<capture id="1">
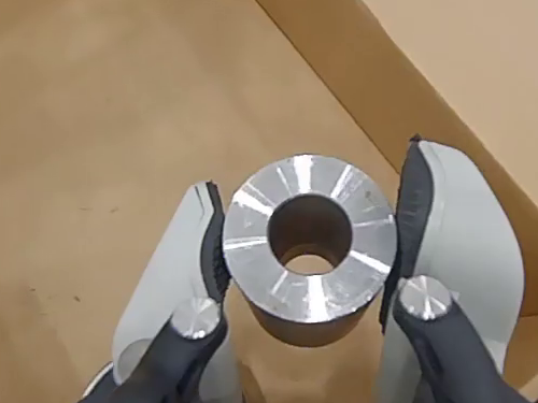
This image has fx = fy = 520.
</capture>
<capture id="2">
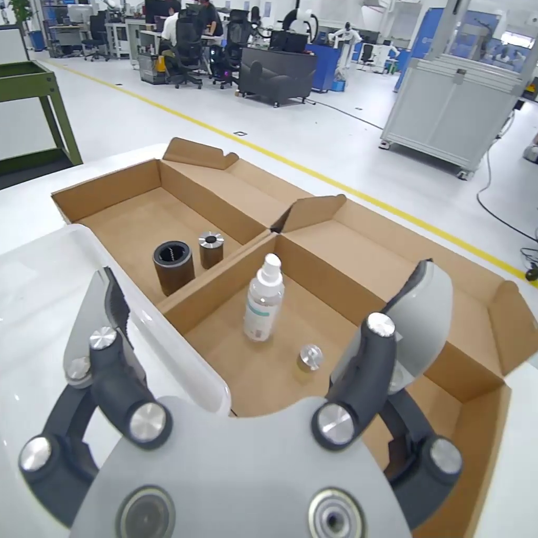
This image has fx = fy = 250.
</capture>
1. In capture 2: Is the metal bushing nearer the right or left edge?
left
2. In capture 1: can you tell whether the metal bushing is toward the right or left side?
right
